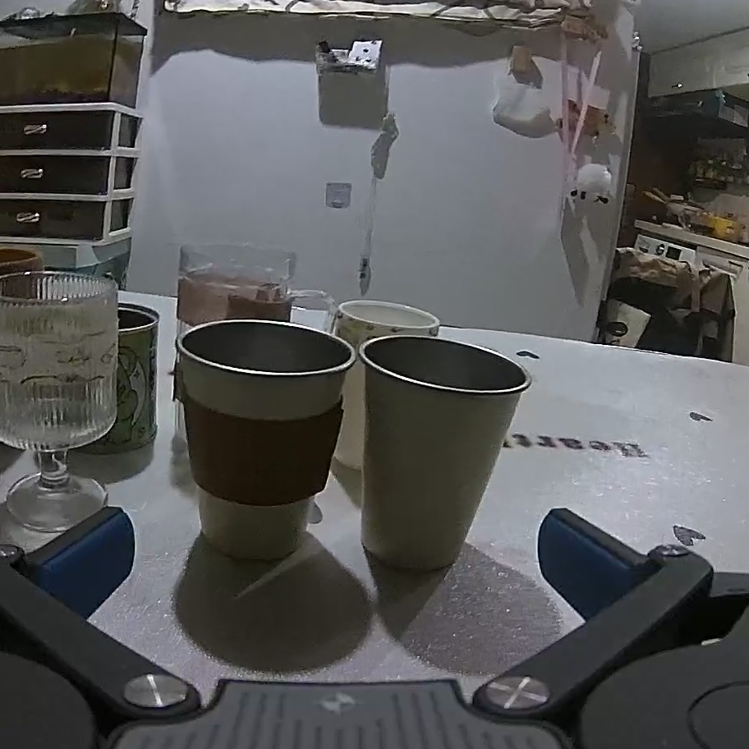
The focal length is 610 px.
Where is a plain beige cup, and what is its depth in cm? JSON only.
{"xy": [433, 453], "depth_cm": 27.8}
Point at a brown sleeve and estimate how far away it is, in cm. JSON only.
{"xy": [260, 445], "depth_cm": 26.7}
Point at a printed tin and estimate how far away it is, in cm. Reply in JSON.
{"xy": [133, 379], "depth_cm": 38.2}
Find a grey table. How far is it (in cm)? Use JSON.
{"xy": [626, 478], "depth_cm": 42.8}
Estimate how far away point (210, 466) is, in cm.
27.7
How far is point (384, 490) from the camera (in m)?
0.30
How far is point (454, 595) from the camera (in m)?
0.29
